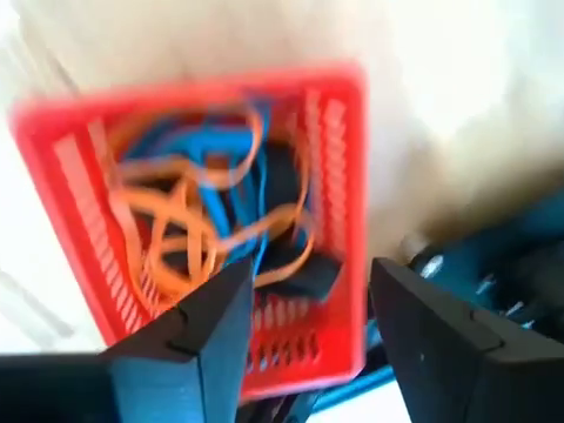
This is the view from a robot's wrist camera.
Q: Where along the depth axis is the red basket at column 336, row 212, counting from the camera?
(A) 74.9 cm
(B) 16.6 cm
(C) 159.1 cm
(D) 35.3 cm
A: B
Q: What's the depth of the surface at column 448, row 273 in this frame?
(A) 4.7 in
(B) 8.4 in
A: B
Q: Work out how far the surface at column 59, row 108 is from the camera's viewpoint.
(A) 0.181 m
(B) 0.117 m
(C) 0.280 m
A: B
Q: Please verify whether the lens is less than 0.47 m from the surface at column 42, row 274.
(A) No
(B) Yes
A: B
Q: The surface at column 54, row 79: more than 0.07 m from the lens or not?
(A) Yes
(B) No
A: A
